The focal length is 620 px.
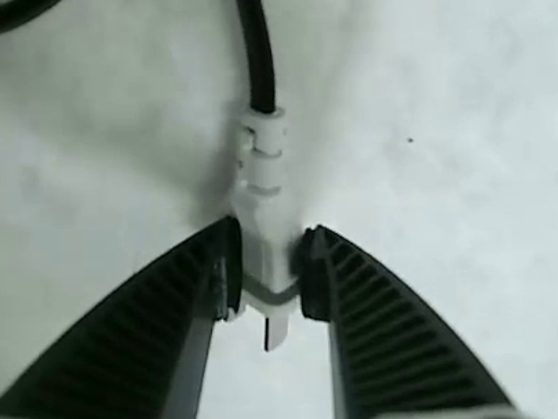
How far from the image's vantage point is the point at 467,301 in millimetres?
141

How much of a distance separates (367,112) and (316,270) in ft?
0.103

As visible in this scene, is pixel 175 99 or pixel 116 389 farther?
pixel 175 99

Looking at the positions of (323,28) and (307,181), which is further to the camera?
(307,181)

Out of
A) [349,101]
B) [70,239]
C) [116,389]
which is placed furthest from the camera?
[70,239]

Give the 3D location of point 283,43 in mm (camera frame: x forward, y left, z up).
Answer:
(103, -1, 28)

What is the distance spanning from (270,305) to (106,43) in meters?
0.060

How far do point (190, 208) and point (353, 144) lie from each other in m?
0.037

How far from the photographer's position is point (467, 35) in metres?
0.100

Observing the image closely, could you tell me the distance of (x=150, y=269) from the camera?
4.39 inches

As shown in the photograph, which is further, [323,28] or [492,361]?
[492,361]

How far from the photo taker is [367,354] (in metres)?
0.096

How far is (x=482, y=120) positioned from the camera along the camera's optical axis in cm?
11.0

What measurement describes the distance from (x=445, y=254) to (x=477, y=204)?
15mm

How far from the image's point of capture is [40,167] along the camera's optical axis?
12.5cm

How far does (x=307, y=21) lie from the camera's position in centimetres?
10.0

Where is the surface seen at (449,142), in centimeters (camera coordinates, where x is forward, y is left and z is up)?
(11.4, -3.1, 1.2)

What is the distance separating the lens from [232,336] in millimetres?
156

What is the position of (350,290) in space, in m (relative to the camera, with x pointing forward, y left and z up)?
(0.111, -0.013, -0.014)

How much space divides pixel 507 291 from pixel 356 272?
0.044m

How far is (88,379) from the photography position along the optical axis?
89 mm

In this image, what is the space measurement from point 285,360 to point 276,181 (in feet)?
0.201

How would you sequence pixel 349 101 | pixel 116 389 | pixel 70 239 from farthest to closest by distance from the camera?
pixel 70 239 → pixel 349 101 → pixel 116 389
